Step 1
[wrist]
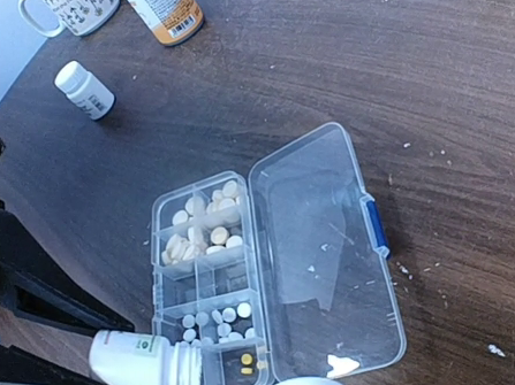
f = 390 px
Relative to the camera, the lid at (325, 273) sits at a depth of 20 cm.
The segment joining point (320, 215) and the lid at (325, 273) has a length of 3 cm.
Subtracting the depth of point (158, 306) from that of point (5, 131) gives 27 cm.
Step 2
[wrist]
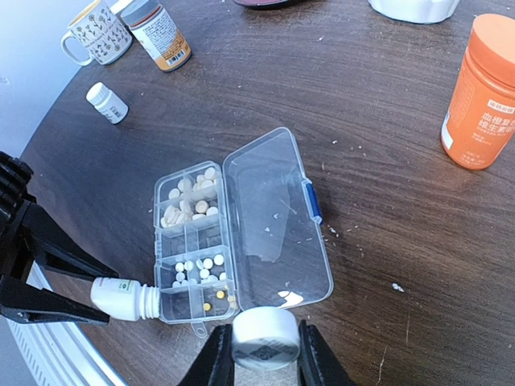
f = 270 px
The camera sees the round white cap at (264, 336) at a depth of 8 cm.
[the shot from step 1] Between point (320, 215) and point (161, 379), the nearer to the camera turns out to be point (161, 379).
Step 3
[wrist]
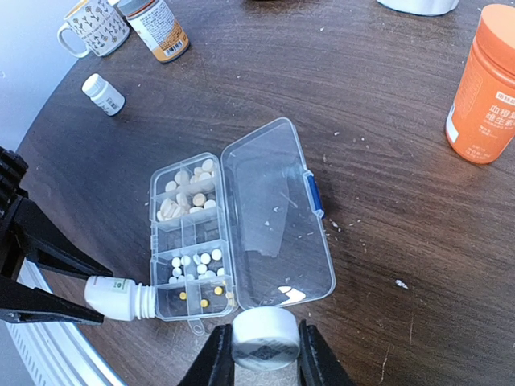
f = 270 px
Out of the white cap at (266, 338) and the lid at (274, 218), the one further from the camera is the lid.
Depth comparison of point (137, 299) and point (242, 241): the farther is point (242, 241).
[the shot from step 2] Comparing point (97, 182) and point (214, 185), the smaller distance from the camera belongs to point (214, 185).
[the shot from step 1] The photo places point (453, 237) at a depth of 18 cm.
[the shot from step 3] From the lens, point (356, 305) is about 16 cm away.
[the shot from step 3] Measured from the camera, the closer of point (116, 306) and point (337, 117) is point (116, 306).
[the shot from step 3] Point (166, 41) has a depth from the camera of 31 cm.
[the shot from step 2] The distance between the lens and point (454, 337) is 13 cm.
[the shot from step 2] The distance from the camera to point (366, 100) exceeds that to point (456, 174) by 5 cm.
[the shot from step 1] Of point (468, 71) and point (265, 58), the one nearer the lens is point (468, 71).
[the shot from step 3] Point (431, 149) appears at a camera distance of 18 cm.
